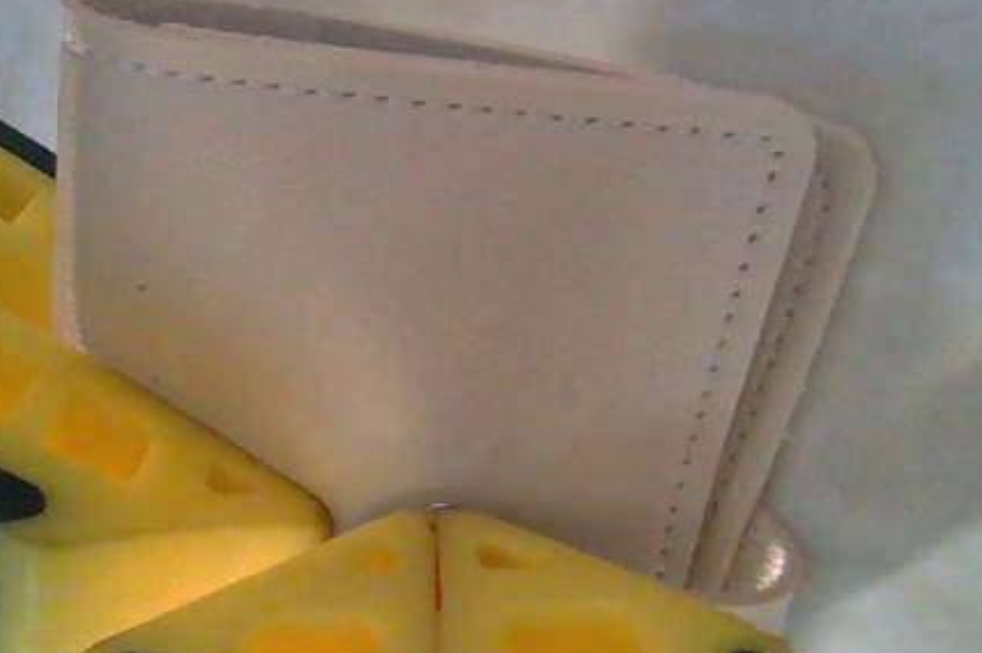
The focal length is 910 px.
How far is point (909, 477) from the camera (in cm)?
8.7
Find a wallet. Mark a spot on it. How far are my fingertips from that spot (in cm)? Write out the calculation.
Where the fingertips would meet: at (431, 558), depth ≈ 9.3 cm
Wallet: at (520, 286), depth ≈ 8.5 cm
Forward = object depth − fingertip depth = 8.5 − 9.3 = -0.8 cm
Right of the fingertips ≈ 0.8 cm
Down from the fingertips ≈ -2.9 cm
Straight-line distance = √(forward² + right² + down²) = √((-0.8)² + 0.8² + (-2.9)²) = 3.1 cm
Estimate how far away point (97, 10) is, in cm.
8.9
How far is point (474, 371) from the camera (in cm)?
8.9
